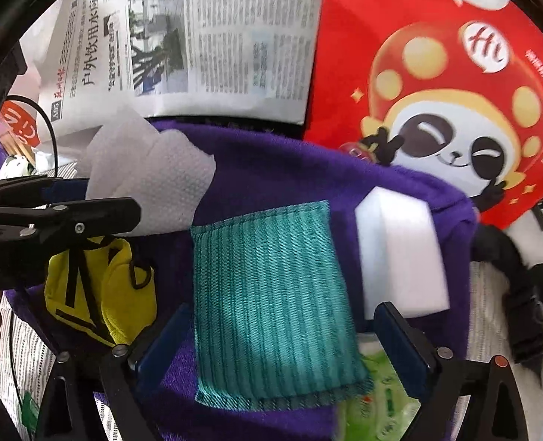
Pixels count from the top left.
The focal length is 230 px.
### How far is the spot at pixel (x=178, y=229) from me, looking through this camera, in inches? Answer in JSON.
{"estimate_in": 5.9}

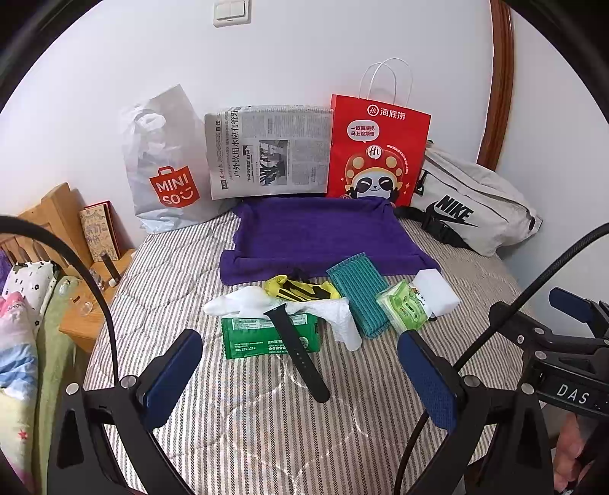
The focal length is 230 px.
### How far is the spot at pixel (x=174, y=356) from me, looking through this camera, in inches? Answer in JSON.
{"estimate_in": 3.1}

